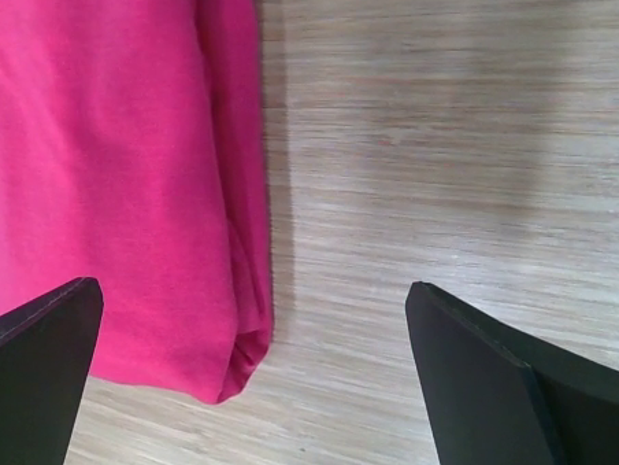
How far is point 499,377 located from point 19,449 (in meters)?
0.090

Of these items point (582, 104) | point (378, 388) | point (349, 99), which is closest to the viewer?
point (582, 104)

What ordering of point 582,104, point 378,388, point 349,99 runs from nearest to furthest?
1. point 582,104
2. point 349,99
3. point 378,388

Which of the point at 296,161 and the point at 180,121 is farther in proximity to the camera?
the point at 296,161

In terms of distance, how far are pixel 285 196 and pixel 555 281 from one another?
0.094 m

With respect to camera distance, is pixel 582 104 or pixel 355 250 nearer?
pixel 582 104

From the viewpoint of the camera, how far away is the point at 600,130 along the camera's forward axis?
0.518 feet

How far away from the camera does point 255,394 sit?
241mm

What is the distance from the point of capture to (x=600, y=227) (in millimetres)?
167

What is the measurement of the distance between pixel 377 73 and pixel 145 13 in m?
0.074

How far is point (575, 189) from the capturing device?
0.165m

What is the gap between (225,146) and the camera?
0.593 ft

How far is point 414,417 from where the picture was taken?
214 millimetres

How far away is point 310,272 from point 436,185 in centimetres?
5.9

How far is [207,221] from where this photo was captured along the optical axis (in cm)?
17.9

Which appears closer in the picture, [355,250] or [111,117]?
[111,117]

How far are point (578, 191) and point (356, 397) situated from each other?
0.114m

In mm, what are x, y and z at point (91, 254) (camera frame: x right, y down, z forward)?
(-78, 8, 186)

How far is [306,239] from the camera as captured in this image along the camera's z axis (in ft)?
0.667

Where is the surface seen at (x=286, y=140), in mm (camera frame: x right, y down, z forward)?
(-8, -33, 192)

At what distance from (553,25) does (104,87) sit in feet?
0.433

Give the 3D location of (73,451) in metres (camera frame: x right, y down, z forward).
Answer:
(-0.143, 0.133, 0.312)

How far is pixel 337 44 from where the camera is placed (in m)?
0.174
